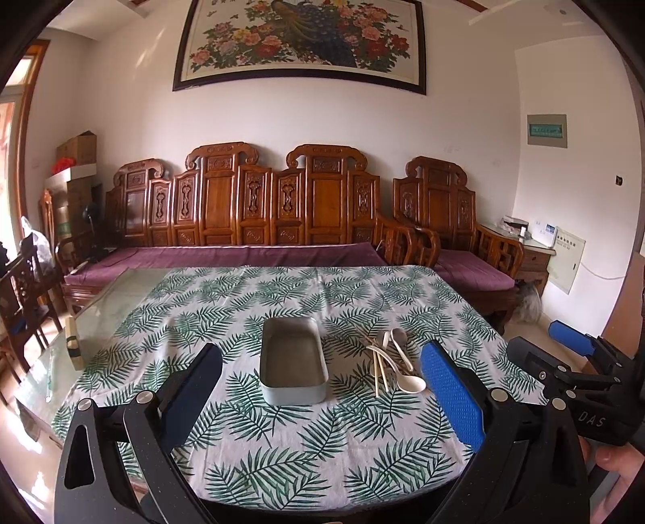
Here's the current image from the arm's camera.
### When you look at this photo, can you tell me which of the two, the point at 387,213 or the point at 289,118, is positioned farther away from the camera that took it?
point at 387,213

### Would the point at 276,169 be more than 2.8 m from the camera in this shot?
No

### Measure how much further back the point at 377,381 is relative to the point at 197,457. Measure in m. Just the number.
0.16

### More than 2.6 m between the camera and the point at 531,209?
No

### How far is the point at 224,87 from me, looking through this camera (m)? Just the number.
1.23

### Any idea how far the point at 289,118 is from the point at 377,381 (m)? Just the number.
1.58

